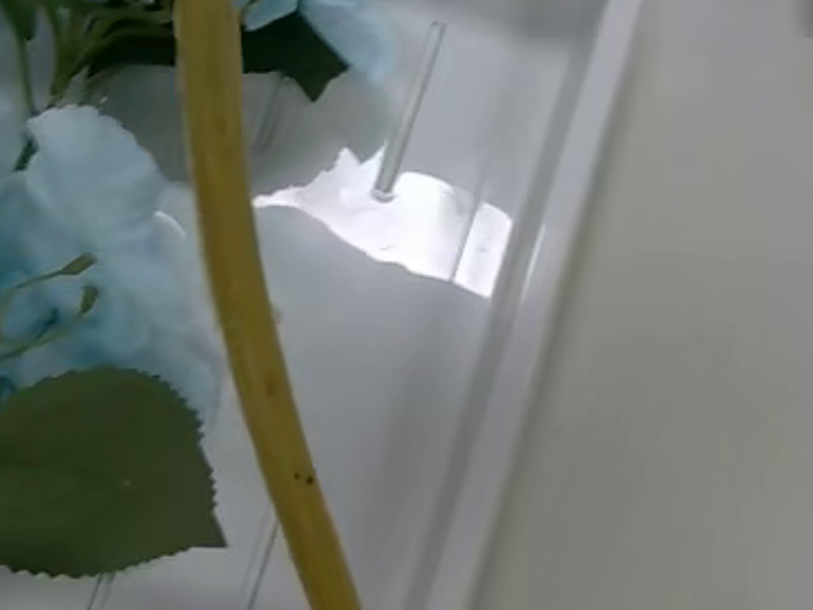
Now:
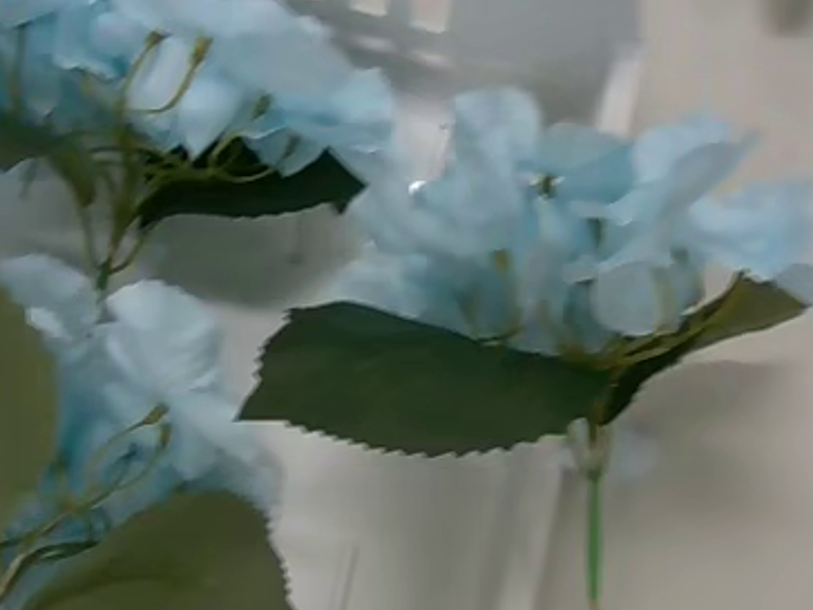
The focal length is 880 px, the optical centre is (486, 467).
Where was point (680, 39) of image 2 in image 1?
[711, 22]
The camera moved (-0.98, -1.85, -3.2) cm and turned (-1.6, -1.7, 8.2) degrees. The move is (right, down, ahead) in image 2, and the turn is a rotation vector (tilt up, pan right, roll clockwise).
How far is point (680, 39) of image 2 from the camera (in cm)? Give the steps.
Match in image 1: (711, 22)
Lens distortion: small
Corrected for the turn = (711, 22) rotated by (1.6, 1.7, -8.2) degrees = (673, -43)
Disparity in y = -43 − 39 = -82 px
Pixels from centre = -43 − 467 = -510 px
Depth = (focal length × move down − pixels from centre × move ahead) ÷ disparity = (880 × (-1.85) − (-510) × (-3.2)) ÷ (-82) = (-1628 − 1632) ÷ (-82) = -3260 ÷ (-82) = 39.8 cm
